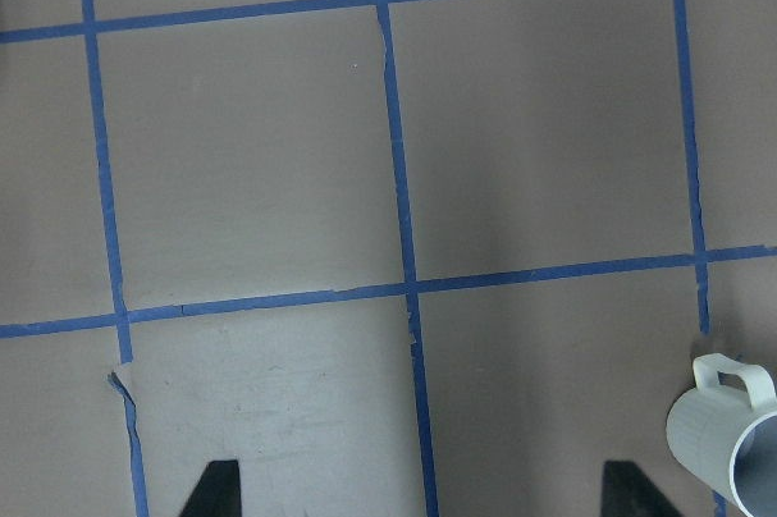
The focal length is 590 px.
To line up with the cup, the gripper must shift right.
